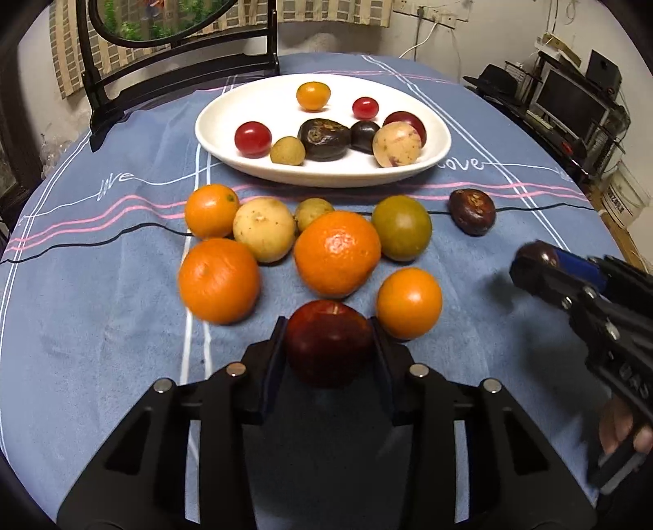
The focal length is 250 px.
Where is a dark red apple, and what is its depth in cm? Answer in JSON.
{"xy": [328, 342], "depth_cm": 9.0}
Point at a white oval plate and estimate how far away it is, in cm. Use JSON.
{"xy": [228, 157], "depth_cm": 15.2}
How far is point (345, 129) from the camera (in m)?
0.19
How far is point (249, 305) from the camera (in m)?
0.12
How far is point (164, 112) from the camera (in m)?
0.28
